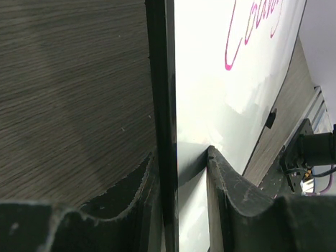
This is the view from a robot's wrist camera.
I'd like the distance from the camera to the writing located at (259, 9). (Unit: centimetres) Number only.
15.7
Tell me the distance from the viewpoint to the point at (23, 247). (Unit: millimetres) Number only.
33
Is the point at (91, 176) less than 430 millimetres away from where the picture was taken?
Yep
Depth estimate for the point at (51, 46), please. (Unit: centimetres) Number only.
19.9
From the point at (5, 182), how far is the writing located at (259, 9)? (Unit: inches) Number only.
6.9
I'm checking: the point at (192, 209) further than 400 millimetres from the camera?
Nope
